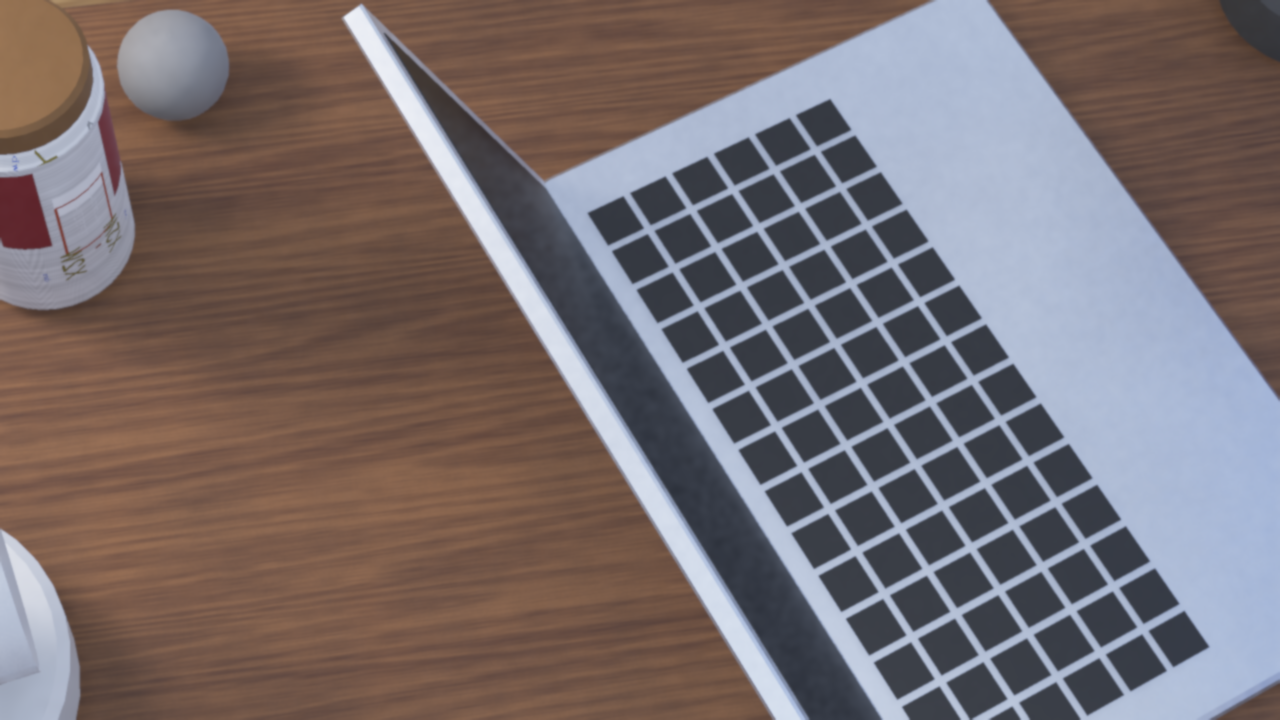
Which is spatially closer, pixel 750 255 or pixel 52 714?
pixel 52 714

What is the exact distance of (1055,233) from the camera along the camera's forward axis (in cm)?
104.0

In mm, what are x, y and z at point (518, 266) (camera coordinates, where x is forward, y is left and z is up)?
(823, 38, 29)

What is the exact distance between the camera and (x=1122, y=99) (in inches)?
42.66

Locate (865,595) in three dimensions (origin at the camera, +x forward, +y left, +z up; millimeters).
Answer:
(967, -82, -86)

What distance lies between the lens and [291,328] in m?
1.014

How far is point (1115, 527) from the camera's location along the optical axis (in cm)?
98.6

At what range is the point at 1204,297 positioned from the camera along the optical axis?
1032 millimetres

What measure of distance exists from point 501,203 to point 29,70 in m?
0.175

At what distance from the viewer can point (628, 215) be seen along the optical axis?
3.379ft

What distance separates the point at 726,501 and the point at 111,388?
244 mm

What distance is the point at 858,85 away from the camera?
3.491 ft

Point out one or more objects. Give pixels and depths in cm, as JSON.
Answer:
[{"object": "laptop", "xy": [901, 382], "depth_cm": 100.6}]

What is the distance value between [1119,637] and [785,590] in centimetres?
13.6

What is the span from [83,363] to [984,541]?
1.126ft

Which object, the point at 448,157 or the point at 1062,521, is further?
the point at 1062,521

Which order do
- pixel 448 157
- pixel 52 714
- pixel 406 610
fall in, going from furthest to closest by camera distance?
pixel 406 610, pixel 52 714, pixel 448 157

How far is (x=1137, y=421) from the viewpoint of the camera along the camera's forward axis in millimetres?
1006
